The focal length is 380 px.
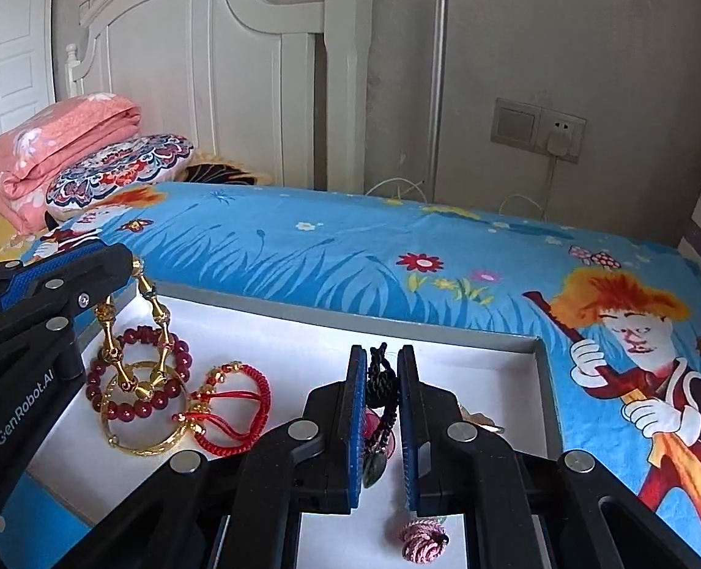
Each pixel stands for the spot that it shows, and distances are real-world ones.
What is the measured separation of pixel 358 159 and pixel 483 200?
0.28 m

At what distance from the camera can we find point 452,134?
0.68 metres

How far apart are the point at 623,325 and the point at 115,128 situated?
1322mm

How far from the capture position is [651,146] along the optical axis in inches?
19.32

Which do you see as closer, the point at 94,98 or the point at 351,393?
the point at 351,393

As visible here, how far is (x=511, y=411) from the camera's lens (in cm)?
19.6

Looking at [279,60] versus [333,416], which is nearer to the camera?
[333,416]

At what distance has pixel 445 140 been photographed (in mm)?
694

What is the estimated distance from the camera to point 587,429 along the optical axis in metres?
0.18

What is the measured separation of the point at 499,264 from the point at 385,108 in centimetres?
52.5

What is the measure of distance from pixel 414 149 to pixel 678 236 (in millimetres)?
587

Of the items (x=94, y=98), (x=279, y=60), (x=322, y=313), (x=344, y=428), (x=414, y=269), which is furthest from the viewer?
(x=94, y=98)

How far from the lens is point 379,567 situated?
0.436 feet

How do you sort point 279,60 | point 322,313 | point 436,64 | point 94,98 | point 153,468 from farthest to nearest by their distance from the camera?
point 94,98, point 279,60, point 436,64, point 322,313, point 153,468

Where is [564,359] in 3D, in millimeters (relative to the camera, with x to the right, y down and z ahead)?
(150, 55, 232)

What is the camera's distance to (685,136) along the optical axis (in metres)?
0.44

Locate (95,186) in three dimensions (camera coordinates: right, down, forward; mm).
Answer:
(-506, -184, 600)

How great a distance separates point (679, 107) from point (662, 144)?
8.4 cm

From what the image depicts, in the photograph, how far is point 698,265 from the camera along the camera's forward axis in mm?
332

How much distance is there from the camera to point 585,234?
1.263 ft

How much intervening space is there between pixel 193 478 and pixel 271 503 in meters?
0.02

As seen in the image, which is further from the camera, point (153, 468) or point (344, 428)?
point (153, 468)

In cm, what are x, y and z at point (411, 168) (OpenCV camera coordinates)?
(12.8, -24.4, 76.1)
